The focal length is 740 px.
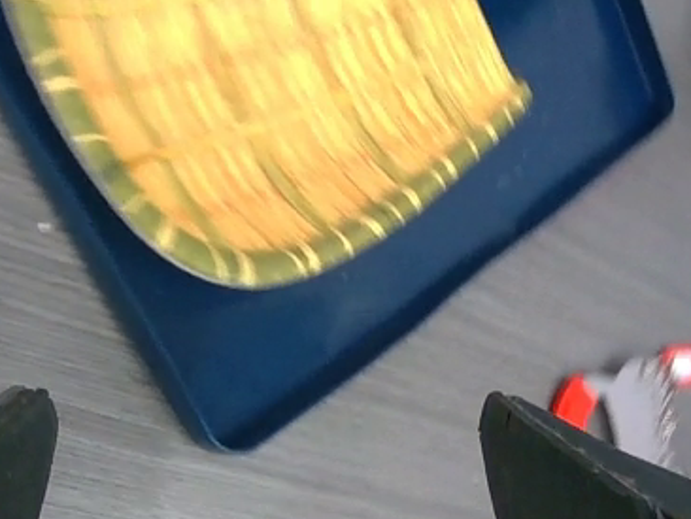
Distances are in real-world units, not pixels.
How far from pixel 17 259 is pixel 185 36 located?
0.102 meters

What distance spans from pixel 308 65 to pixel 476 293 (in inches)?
5.15

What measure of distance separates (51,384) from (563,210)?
0.275m

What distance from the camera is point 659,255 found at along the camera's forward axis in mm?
447

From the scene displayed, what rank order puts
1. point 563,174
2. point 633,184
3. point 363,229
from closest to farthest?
point 363,229, point 563,174, point 633,184

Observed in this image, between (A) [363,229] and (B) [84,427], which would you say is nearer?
(B) [84,427]

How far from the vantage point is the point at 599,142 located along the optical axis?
425 millimetres

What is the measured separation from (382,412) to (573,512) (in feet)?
0.681

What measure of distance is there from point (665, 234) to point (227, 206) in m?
0.300

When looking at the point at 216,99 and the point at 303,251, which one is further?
the point at 216,99

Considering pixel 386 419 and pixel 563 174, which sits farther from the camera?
pixel 563 174

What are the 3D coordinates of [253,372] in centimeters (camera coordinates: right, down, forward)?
(-3.5, 4.3, 27.5)

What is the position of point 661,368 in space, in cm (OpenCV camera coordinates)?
(17.9, 6.3, 43.2)

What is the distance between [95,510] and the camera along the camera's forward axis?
234 mm

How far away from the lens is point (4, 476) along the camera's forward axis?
117 millimetres

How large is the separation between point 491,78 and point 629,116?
0.146 metres

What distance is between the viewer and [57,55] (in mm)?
217

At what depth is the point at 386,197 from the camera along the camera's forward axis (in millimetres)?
285

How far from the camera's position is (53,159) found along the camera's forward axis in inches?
9.23

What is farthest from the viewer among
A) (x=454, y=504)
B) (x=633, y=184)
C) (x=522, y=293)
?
(x=633, y=184)

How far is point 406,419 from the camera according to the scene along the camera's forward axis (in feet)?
1.040

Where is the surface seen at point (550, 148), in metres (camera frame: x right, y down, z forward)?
(0.105, -0.057, 0.399)

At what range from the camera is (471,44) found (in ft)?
1.108
